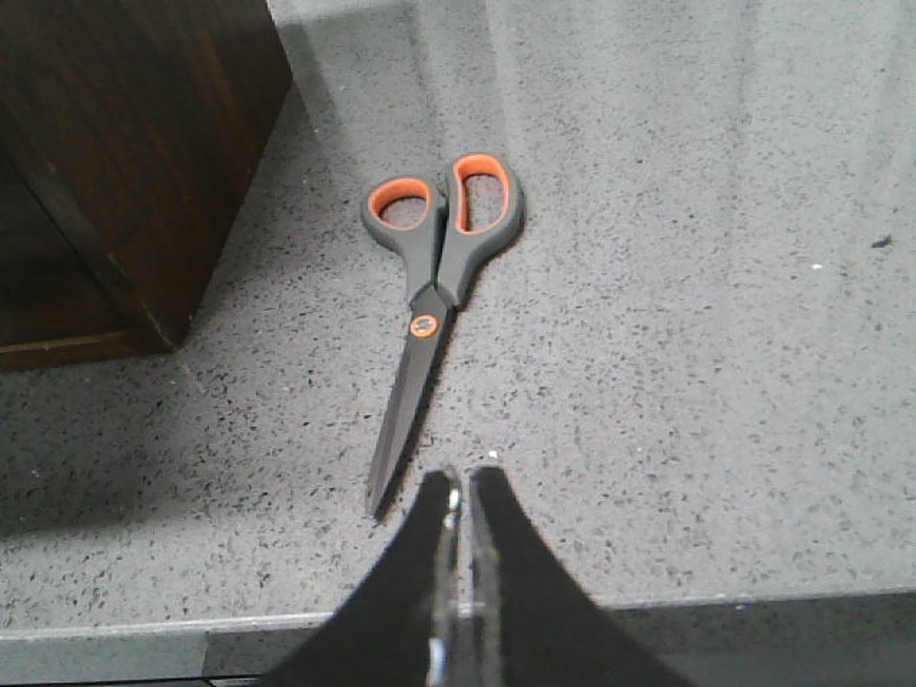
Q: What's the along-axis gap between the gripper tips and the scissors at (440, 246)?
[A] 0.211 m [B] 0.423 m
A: A
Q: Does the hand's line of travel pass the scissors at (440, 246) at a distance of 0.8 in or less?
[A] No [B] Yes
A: B
